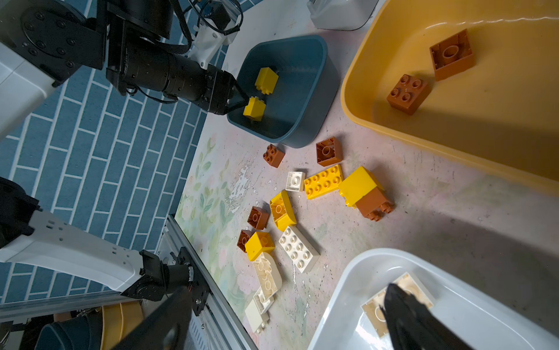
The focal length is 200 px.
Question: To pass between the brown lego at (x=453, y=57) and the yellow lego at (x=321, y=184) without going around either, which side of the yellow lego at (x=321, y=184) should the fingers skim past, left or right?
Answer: right

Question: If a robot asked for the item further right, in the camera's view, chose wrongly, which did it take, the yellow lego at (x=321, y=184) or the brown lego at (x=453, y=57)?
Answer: the yellow lego

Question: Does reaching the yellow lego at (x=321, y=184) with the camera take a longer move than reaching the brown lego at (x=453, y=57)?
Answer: yes

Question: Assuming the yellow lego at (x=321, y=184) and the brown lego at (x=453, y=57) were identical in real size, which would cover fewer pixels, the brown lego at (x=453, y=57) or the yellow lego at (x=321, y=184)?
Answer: the yellow lego

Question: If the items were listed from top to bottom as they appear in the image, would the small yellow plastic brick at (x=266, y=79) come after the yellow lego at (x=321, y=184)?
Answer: no

